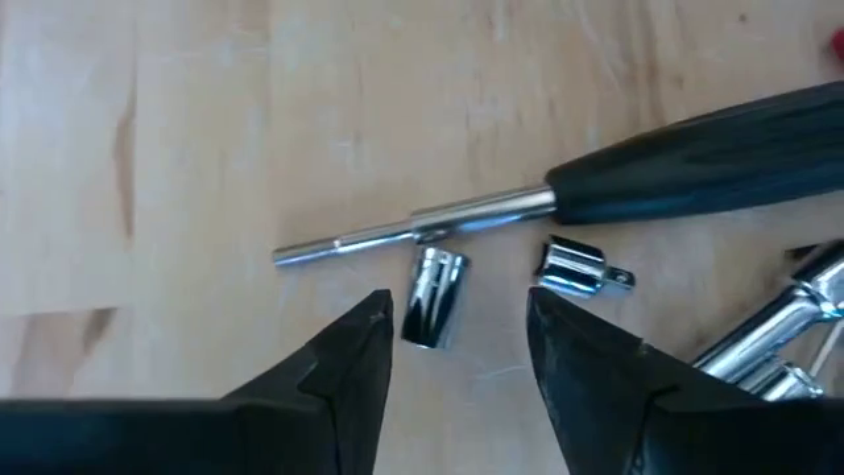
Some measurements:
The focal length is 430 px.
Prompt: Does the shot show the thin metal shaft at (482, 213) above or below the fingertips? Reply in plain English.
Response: The thin metal shaft at (482, 213) appears above the fingertips in the shot.

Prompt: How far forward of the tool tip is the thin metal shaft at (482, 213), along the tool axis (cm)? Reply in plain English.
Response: In the gripper's forward direction, the gap from the tips to the thin metal shaft at (482, 213) measures 1.9cm.

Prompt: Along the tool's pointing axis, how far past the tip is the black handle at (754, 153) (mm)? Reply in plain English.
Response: In the gripper's forward direction, the gap from the tips to the black handle at (754, 153) measures 16mm.

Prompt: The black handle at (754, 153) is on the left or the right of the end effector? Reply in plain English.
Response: The side of the gripper that the black handle at (754, 153) is on is the right.

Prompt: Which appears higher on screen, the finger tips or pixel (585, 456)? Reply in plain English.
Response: In the photo, the finger tips appear higher than pixel (585, 456).

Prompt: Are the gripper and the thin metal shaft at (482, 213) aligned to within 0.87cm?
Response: No.

